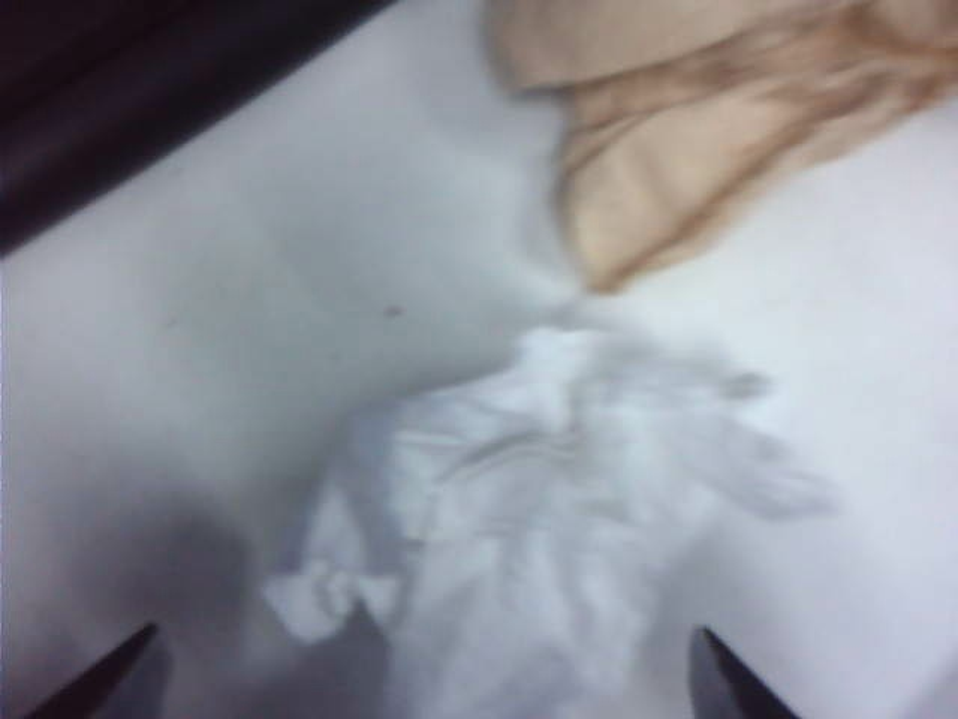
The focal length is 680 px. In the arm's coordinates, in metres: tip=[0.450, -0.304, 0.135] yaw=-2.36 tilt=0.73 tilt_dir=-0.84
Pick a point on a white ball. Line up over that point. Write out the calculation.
White ball: at (554, 511)
Spot straight below the gripper: (432, 601)
Error right in the image: about 0.023 m
Error up in the image: about 0.018 m
Image right, in the arm's axes = (cos(yaw), sin(yaw)) = (cos(-2.36), sin(-2.36)) = (-0.710, -0.704)
Image up, in the arm's axes = (-sin(yaw), cos(yaw)) = (0.704, -0.710)
Move = error right * image right + error up * image up = 0.023 * (-0.710, -0.704) + 0.018 * (0.704, -0.710) = (-0.004, -0.029) m
Target = tip + move = (0.450, -0.304) + (-0.004, -0.029) = (0.446, -0.333) m
Length of the move = sqrt((-0.004)^2 + (-0.029)^2) = 0.029 m
Lined up before the move (within 0.02 m)? 0.029 >= 0.02, so no
